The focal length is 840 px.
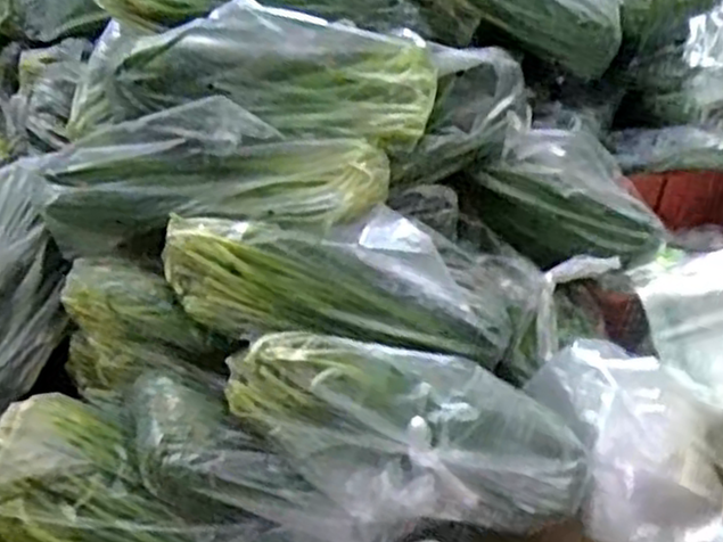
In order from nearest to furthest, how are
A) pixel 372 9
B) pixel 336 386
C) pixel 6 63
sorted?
pixel 336 386 < pixel 372 9 < pixel 6 63

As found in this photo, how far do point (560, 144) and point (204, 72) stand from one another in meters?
0.521

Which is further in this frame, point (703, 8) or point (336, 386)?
point (703, 8)

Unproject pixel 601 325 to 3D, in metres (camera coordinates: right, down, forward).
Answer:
(0.332, 0.076, 1.177)

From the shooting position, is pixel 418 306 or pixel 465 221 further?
pixel 465 221

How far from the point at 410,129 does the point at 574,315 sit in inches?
14.20

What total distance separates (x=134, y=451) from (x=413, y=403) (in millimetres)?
294

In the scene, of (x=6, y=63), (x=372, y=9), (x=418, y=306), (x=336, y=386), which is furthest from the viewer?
(x=6, y=63)

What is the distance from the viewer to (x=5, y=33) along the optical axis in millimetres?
1482

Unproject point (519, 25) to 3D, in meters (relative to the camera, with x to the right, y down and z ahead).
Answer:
(0.241, -0.374, 1.303)

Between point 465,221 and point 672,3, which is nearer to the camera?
point 465,221

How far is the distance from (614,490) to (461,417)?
23.7 cm

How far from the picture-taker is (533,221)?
47.73 inches

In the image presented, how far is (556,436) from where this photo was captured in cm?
89.8

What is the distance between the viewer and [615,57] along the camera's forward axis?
1.395 m

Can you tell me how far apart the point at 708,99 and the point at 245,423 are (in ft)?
3.595

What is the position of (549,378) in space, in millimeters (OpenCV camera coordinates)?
(233, 134, 1054)

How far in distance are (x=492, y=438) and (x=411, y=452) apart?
8.3 cm

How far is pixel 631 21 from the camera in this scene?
1.390 meters

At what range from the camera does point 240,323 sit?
2.995 feet

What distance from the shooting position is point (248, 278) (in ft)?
2.980

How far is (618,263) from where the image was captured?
118.0 centimetres

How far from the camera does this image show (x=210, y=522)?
33.92 inches
